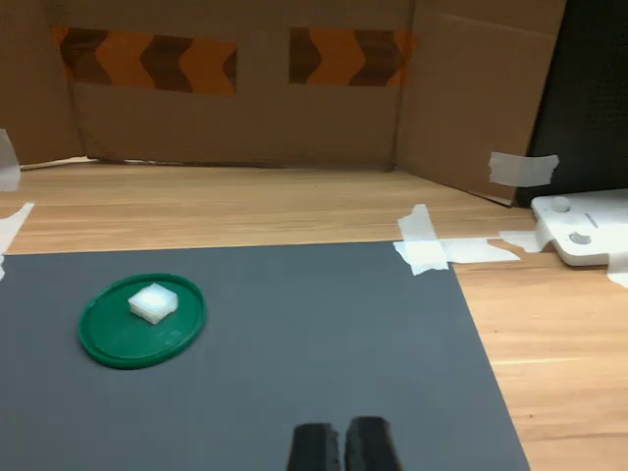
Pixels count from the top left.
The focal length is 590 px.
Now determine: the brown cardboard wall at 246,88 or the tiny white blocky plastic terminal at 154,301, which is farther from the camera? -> brown cardboard wall
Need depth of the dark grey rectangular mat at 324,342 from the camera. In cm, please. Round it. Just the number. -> 43
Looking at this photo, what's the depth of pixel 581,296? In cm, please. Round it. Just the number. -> 46
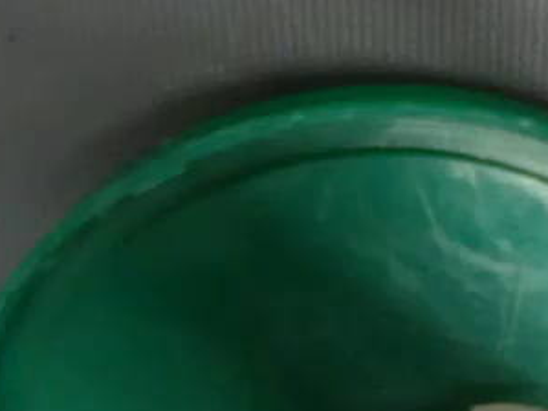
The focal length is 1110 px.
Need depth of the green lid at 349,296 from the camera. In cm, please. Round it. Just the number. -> 11
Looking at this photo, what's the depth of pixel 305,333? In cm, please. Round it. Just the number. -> 11
